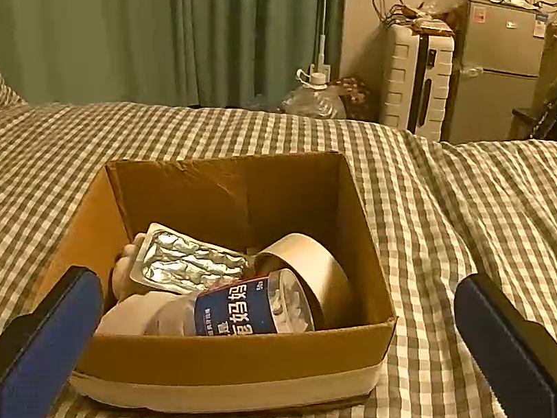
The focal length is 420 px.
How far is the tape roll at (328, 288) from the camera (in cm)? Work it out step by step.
Physical size ≈ 8.0 cm
Edges: (273, 243), (351, 317)
Size in the image = √((351 - 273)² + (317 - 243)²) = 108 px
Distance = focal length · physical size / size in the image = 420 · 8.0 / 108 = 31.1 cm
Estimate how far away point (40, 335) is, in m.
0.076
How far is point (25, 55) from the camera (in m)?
1.122
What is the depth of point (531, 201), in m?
0.468
